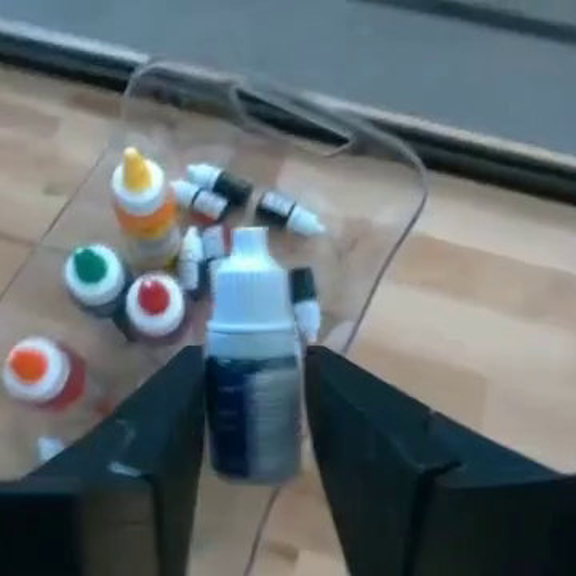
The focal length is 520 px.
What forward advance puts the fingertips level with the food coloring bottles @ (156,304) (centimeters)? 13.4cm
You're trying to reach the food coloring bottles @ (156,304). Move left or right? left
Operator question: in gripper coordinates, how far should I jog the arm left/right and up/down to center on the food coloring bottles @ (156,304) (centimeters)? left 3.9cm / down 4.0cm
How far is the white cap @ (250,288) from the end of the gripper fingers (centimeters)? 2.3cm
